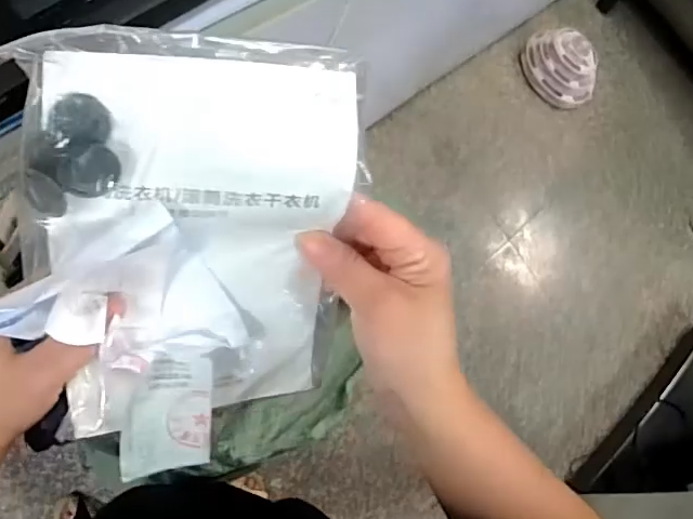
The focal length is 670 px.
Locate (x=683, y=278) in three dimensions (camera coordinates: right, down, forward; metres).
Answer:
(0.974, 0.082, 1.733)

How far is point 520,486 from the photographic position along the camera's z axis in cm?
34.9

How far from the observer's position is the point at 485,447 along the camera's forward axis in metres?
0.347

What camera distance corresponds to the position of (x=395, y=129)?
165.1 cm

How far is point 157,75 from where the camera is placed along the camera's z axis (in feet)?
0.913

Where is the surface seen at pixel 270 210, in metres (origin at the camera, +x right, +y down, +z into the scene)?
(-0.037, -0.024, 0.322)

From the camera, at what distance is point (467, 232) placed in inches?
63.92

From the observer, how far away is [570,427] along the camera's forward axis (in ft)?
4.898

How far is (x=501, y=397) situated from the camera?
1498 mm

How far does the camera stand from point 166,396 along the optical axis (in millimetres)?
350

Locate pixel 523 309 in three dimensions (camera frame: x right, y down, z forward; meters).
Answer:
(0.442, 0.129, 1.609)

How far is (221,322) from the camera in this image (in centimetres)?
36.2

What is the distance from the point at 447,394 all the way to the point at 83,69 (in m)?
0.241
